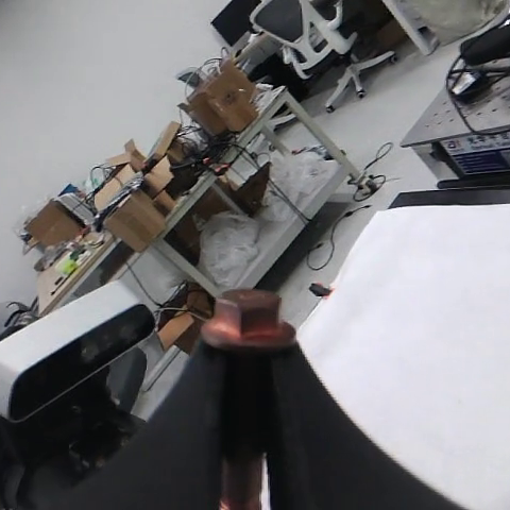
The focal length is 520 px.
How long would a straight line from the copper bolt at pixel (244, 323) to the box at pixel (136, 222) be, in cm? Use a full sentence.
The actual distance between the copper bolt at pixel (244, 323) and the box at pixel (136, 222) is close to 217.4cm.
